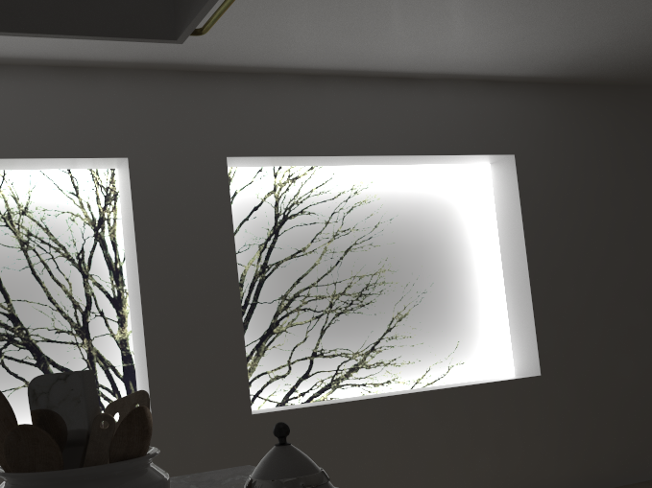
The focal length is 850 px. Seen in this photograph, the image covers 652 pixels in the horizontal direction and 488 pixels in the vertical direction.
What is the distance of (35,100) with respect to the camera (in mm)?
3783

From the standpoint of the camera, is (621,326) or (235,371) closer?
(235,371)

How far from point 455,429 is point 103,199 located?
86.6 inches

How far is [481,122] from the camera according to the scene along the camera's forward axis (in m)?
4.90

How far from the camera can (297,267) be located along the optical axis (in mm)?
4711

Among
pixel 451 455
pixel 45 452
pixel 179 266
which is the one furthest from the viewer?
pixel 451 455

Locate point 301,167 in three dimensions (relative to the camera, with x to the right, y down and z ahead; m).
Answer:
(-0.14, -0.43, 4.81)

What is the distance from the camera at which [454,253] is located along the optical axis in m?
5.20

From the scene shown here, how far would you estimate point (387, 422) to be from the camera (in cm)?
436

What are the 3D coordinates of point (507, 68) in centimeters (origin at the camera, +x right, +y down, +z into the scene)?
(98, -95, 477)

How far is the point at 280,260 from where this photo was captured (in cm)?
467

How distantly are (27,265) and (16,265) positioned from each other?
0.05m

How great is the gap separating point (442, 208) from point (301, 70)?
1.35 m

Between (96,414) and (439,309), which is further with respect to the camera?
(439,309)

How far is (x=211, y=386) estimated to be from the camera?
3962 mm

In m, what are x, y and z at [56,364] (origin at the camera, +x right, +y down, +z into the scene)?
(-1.31, 0.59, 4.04)

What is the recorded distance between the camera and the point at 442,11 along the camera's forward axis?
3.79 metres

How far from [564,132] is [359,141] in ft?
4.54

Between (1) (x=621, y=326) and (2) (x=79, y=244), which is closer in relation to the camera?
(2) (x=79, y=244)

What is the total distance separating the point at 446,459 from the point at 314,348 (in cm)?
92

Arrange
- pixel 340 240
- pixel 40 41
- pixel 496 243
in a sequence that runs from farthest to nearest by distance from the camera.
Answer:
1. pixel 496 243
2. pixel 340 240
3. pixel 40 41

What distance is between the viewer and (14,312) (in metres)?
3.99

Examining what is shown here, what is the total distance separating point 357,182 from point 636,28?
162cm
